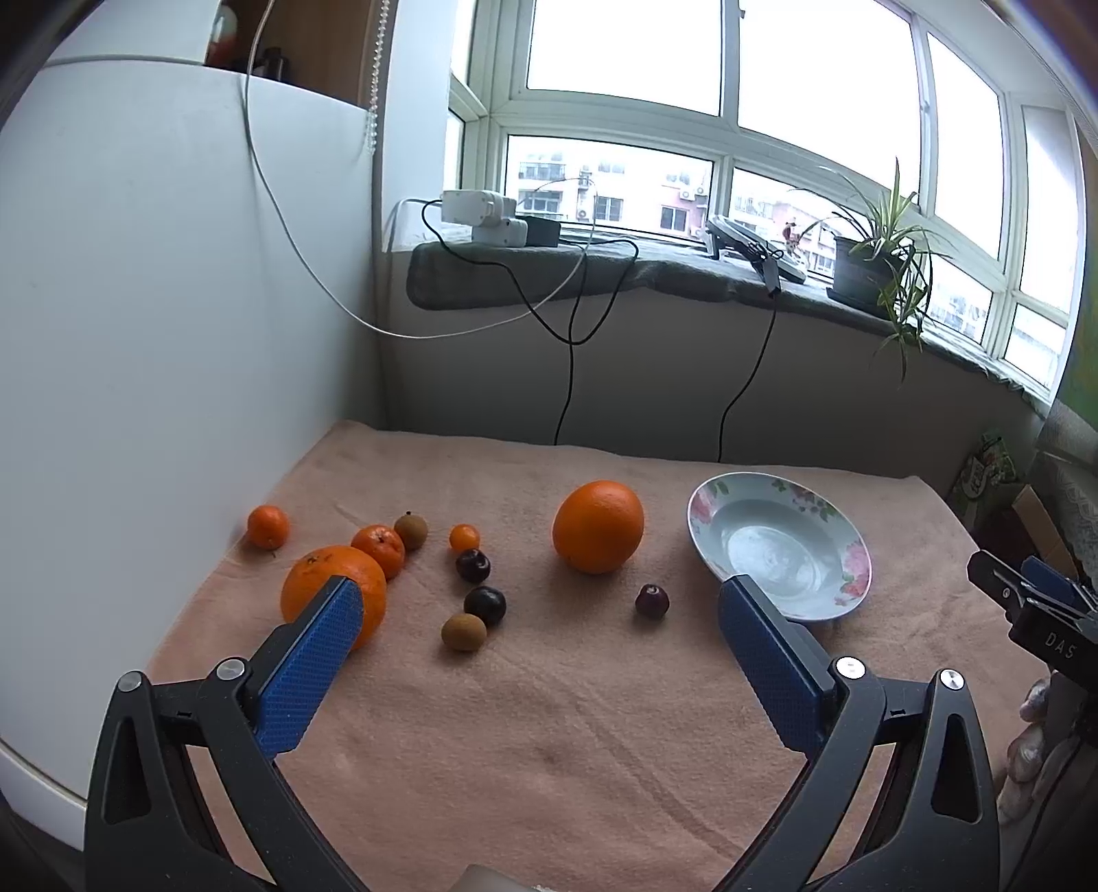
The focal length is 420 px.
<question>Coming at the tiny orange fruit at (379, 540) from the side opposite the big orange at (600, 521): is that the left or right in the camera image?</question>
<answer>left</answer>
<question>After a quarter turn to the right, which edge would the flowered plate at (768, 527) be closer to, the bottom or top?</question>
<answer>bottom</answer>
<question>If the tiny orange fruit at (379, 540) and the big orange at (600, 521) traded places, would the tiny orange fruit at (379, 540) then be on the left or right of the big orange at (600, 521) in the photo?</question>
<answer>right</answer>
<question>Would someone who claims the flowered plate at (768, 527) lies right of the image centre be mistaken?</question>
<answer>no</answer>
